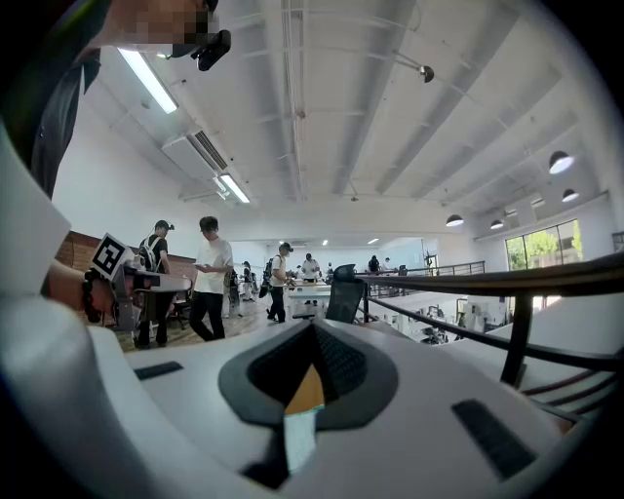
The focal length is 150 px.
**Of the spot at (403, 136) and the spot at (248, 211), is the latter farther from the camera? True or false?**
true

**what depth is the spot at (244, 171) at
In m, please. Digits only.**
3.00

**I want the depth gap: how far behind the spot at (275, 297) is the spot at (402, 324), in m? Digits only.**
1.02

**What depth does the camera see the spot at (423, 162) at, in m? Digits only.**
2.90

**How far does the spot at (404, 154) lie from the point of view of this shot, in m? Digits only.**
2.86

